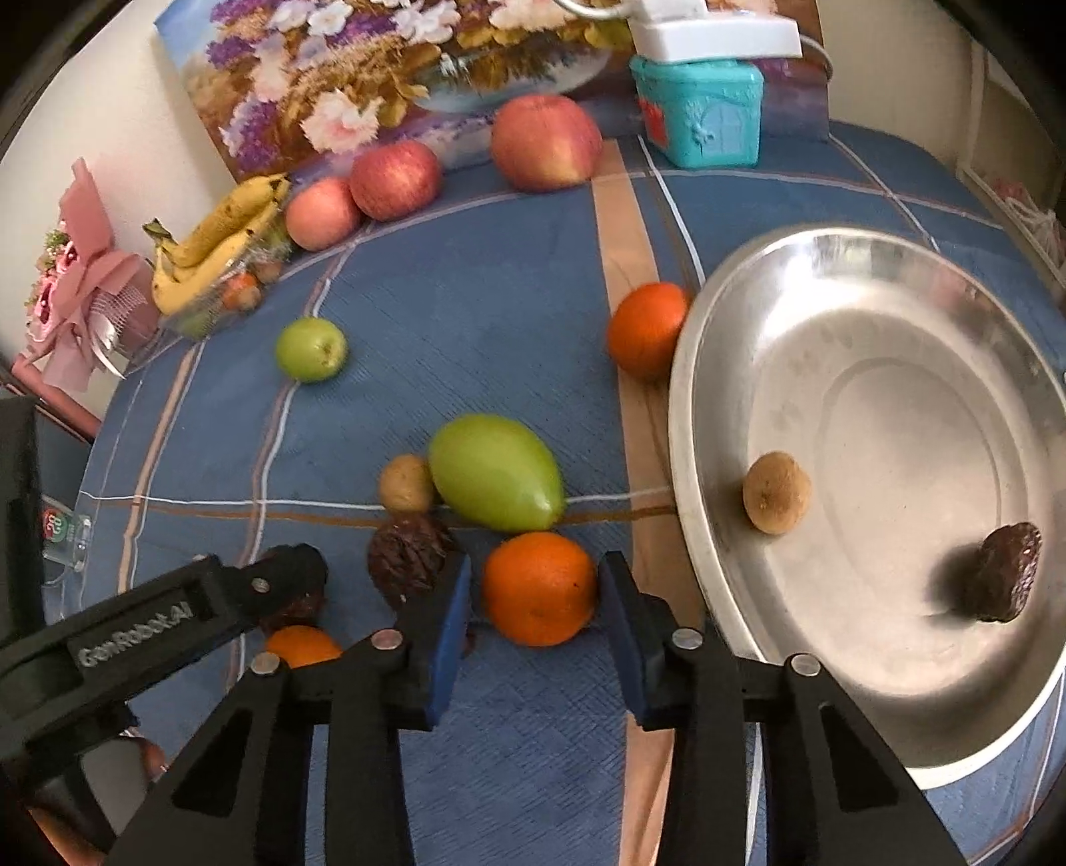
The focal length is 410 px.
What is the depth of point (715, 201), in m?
0.188
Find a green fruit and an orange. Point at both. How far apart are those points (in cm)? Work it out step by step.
Green fruit: pixel (490, 467), depth ≈ 12.5 cm
Orange: pixel (538, 584), depth ≈ 10.9 cm
Gap across the image ≈ 3.5 cm
Depth gap = 12.5 - 10.9 = 1.6 cm
Distance = √(gap across the image² + depth gap²) = √(3.5² + 1.6²) = 3.8 cm
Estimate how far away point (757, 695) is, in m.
0.062
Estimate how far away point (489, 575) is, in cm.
11.7
